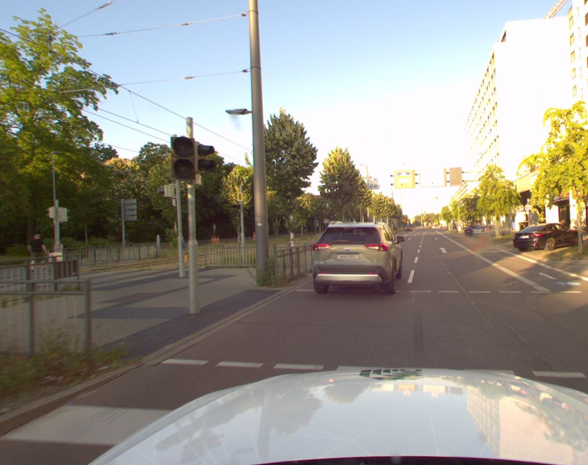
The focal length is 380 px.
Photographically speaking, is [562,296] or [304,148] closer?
[562,296]

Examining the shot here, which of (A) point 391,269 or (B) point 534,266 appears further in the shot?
(B) point 534,266

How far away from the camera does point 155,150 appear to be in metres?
47.9

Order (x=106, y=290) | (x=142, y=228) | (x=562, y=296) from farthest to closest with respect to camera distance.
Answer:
(x=142, y=228)
(x=106, y=290)
(x=562, y=296)

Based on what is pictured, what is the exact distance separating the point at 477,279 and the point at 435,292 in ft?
7.82

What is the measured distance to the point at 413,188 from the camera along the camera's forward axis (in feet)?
125

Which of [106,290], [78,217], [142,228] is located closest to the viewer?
[106,290]

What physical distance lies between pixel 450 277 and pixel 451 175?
28896 mm

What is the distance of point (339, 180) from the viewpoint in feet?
89.4

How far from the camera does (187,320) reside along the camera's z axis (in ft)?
24.2

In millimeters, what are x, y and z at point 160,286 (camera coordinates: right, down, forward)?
(-3575, 1513, 12161)

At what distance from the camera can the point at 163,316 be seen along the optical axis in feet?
26.1

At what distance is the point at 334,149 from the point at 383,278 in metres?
21.9

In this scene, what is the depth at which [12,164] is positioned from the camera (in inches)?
1319

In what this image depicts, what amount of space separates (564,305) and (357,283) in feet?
13.6

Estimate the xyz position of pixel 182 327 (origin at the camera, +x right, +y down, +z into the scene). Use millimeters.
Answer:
(-1684, 1509, 6851)

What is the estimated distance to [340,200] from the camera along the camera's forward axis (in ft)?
92.1

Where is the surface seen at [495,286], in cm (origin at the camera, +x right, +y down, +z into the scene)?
(531, 142, 918)

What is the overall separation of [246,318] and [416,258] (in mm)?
13300

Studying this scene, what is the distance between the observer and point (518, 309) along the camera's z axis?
6489 millimetres

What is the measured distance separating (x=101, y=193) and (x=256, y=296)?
1446 inches

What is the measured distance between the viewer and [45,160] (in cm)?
3809

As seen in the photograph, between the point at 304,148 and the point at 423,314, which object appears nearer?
the point at 423,314
